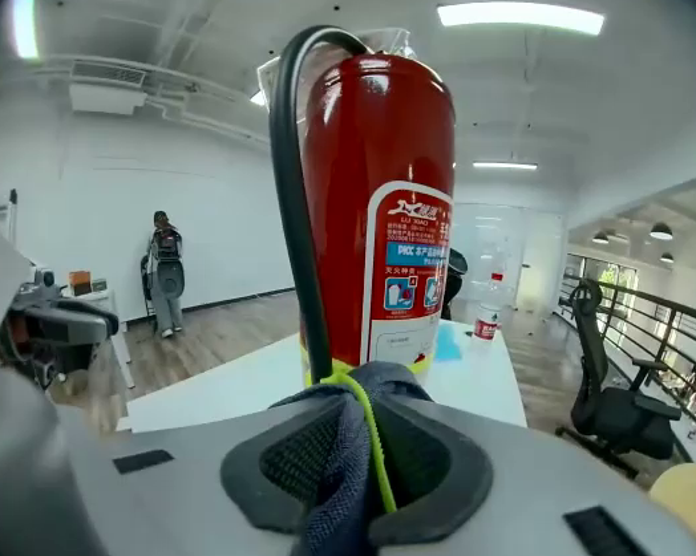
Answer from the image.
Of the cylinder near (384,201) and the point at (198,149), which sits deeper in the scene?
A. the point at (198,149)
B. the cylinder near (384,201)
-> A
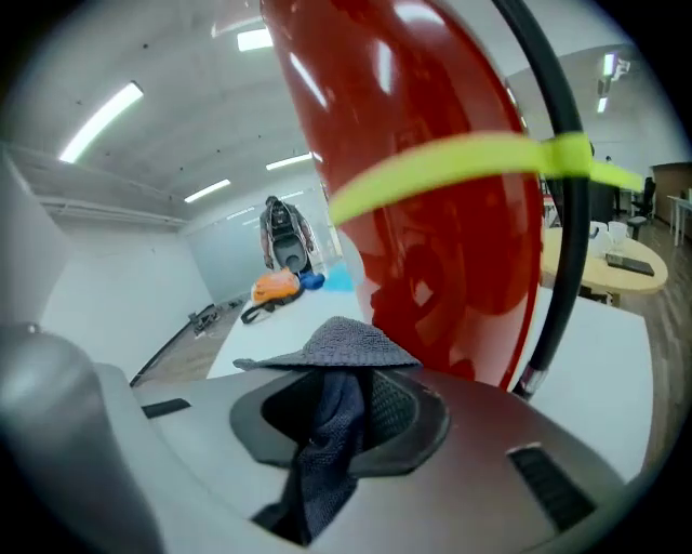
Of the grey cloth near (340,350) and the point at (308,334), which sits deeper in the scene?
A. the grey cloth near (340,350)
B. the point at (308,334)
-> B
